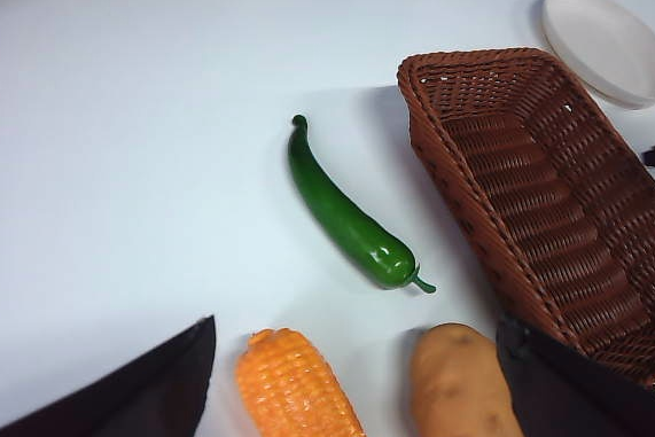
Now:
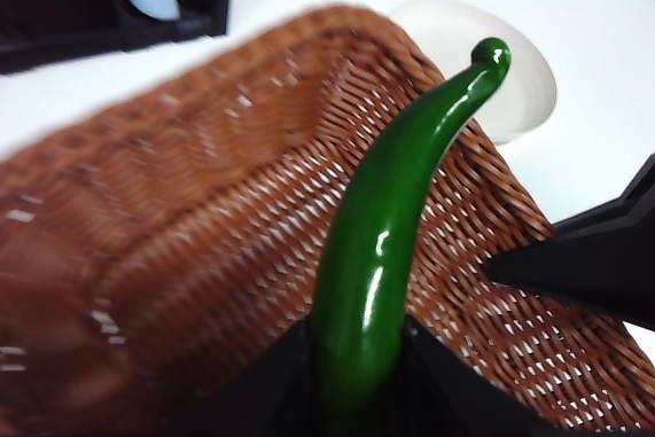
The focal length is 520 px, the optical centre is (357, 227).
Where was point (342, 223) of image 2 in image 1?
moved
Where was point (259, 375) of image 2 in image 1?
on the gripper
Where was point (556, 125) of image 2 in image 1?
out of view
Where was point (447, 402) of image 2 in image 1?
on the gripper
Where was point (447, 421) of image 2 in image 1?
on the gripper
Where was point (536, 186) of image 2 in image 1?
out of view
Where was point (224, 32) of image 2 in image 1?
out of view
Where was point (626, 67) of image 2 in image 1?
out of view
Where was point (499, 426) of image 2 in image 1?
on the gripper
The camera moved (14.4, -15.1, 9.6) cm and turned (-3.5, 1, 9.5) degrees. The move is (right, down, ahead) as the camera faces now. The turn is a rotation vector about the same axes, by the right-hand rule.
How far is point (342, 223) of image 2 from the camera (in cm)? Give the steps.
Same point in image 1: it moved, so can't triangulate
Depth: about 12.0 cm
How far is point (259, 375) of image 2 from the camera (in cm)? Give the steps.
Same point in image 1: it moves with the camera, so can't triangulate
Depth: about 9.7 cm
